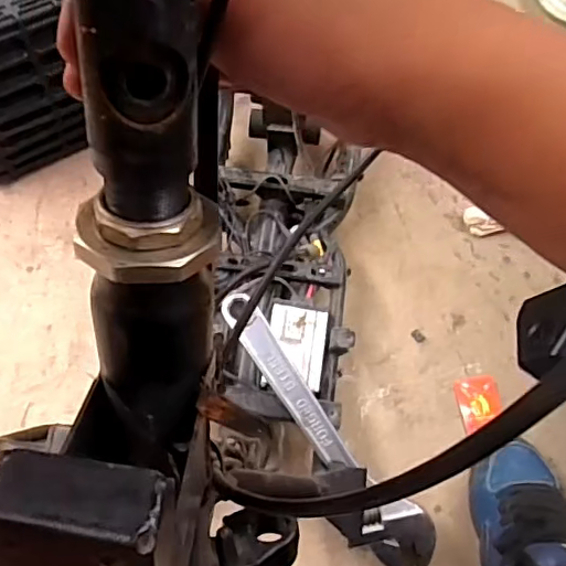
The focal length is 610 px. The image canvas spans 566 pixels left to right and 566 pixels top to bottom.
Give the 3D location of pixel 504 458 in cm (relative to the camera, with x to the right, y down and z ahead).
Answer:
(26.8, 21.3, 74.5)

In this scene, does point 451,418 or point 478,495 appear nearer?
point 478,495

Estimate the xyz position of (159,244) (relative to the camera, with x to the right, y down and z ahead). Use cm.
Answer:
(-3.6, -1.1, 17.7)

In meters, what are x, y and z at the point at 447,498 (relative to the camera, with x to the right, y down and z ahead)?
(0.198, 0.260, 0.737)

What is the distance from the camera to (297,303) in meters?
0.77

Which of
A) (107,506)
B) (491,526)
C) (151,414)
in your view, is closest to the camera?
(107,506)

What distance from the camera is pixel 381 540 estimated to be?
2.239 ft

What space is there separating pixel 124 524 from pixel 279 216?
73.2cm

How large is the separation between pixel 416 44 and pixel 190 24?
6.1 cm

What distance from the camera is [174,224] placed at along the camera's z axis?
18.0 centimetres

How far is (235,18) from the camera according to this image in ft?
0.53

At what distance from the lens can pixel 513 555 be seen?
60.2 cm

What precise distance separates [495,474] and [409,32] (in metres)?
0.69

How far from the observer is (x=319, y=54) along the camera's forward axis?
0.557 feet

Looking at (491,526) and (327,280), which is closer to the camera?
(491,526)

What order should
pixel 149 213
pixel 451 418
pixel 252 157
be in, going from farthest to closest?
pixel 252 157 → pixel 451 418 → pixel 149 213

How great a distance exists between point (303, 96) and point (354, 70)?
1.6 cm

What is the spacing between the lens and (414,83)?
0.17 m

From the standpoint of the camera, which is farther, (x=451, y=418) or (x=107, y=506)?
(x=451, y=418)

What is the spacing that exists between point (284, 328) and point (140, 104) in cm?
60.6

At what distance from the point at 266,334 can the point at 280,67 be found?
0.54 meters

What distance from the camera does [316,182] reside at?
0.84 m

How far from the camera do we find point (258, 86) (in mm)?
180
